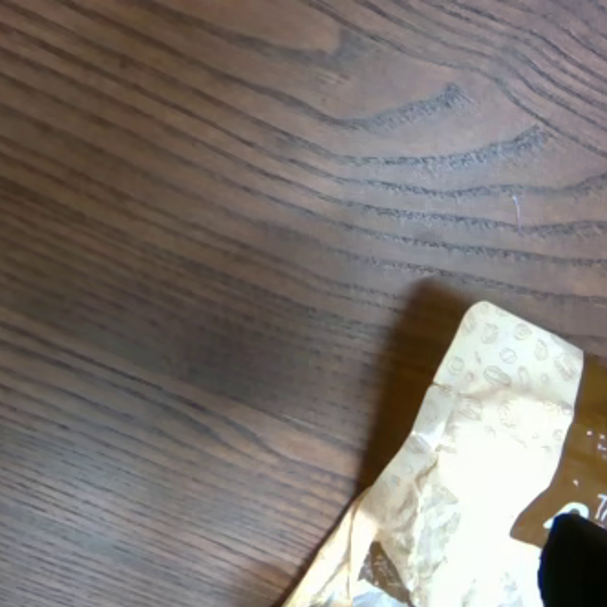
Operator: Which side would I find the brown snack bag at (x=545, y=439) on relative to my fingers, left or right?
A: left B: right
Robot: B
Operator: Compute the distance along the gripper's forward axis from the finger tips to the brown snack bag.
A: 1.5 cm B: 2.5 cm C: 4.2 cm D: 7.0 cm
Robot: D
